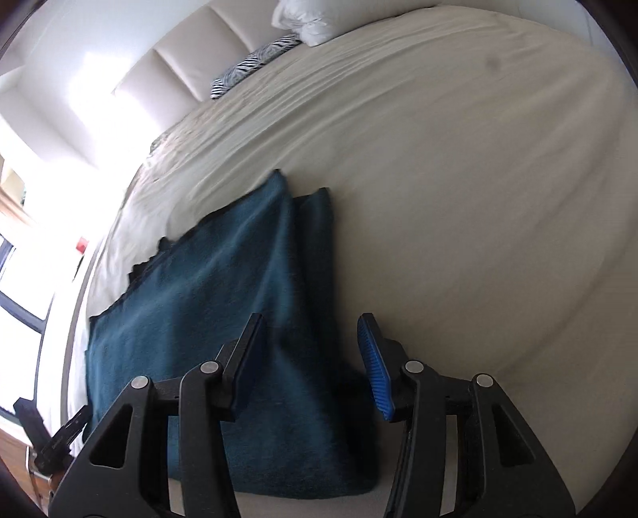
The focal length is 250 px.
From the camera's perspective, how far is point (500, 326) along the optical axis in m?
0.090

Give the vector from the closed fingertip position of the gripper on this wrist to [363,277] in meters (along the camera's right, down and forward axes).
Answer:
(0.028, -0.021, 0.015)

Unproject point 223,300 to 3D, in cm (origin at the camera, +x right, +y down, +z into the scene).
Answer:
(-7.0, 3.7, 17.8)

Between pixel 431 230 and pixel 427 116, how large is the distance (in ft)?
0.415

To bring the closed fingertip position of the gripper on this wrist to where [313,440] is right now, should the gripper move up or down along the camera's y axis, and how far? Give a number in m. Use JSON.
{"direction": "down", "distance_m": 0.055}

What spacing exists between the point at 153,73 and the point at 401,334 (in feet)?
6.627

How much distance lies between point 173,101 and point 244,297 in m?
1.849

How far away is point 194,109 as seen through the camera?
1357 mm

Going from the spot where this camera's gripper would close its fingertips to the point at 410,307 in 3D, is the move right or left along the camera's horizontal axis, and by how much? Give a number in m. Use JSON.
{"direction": "right", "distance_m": 0.049}

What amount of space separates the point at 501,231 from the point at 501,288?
34 millimetres

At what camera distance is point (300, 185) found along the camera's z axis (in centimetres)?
22.1

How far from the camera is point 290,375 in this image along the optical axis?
0.388 ft

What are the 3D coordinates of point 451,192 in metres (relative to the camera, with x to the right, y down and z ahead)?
(0.089, -0.039, 0.139)

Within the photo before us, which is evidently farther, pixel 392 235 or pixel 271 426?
pixel 392 235

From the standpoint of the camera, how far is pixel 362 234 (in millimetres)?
160

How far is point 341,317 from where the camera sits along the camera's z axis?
13.7 cm

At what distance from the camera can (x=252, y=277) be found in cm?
17.7

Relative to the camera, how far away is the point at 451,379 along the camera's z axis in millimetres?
67

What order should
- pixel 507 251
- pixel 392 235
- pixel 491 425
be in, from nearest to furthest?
pixel 491 425 < pixel 507 251 < pixel 392 235

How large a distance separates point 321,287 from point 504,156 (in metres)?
0.162

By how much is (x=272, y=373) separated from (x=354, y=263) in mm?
82

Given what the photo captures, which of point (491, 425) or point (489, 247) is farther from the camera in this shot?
point (489, 247)

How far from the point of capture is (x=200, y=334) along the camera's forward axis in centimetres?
17.1

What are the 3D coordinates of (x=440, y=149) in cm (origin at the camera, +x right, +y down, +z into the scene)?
(9.7, -8.0, 16.1)

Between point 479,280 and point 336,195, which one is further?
point 336,195

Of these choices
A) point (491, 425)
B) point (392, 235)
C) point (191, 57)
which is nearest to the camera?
point (491, 425)

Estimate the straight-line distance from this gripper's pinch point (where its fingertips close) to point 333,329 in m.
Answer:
0.013
